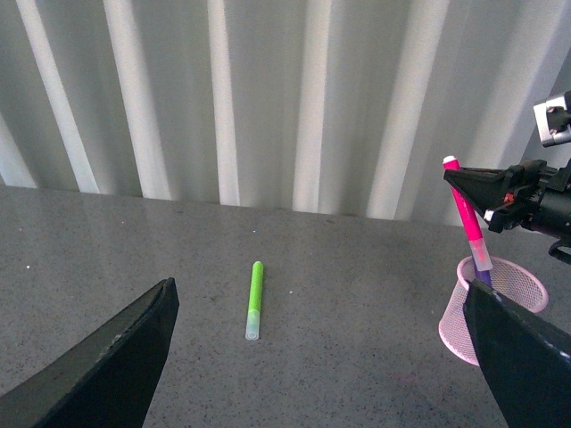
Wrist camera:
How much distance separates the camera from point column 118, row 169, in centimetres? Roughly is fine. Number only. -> 72
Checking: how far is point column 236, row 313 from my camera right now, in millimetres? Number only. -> 460
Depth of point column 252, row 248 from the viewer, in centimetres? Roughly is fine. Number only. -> 58
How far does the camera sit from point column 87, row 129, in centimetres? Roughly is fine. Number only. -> 64
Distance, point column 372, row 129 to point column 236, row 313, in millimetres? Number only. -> 388
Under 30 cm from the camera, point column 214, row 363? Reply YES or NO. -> NO
